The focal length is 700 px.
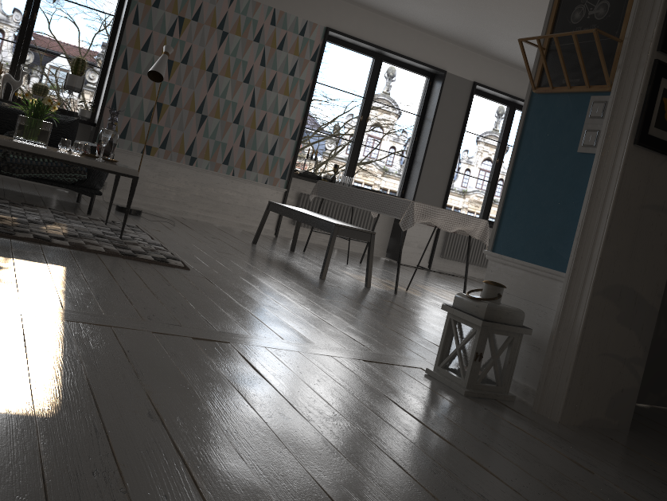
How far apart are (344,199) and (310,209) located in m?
2.10

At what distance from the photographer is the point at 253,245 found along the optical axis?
271 inches

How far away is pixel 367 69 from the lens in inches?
1684

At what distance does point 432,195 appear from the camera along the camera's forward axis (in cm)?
946

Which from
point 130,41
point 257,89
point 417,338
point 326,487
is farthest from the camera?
point 257,89

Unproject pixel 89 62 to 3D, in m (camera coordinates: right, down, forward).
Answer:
(-12.67, -9.73, 35.78)

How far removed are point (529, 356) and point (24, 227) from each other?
304 centimetres

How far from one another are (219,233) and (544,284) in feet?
15.0

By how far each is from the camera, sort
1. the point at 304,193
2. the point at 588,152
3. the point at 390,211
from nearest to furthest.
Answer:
the point at 588,152 → the point at 390,211 → the point at 304,193

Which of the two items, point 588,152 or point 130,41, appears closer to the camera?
point 588,152

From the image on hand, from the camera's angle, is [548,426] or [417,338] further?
[417,338]

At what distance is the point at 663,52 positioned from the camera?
2.82m

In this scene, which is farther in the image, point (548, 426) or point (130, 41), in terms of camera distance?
point (130, 41)

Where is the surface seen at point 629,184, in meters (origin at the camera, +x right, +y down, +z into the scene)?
(1.21, -0.27, 2.89)

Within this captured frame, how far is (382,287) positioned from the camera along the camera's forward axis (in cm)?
616

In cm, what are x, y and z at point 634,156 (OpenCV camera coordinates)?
(124, -39, 288)

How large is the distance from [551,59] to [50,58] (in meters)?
36.2

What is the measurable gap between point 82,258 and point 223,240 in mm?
2743

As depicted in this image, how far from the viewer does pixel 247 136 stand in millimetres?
8189

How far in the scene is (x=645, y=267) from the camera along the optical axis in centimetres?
301

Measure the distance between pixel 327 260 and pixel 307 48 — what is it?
3666mm

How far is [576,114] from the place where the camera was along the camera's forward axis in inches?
125

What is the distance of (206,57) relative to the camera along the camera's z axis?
7803 mm
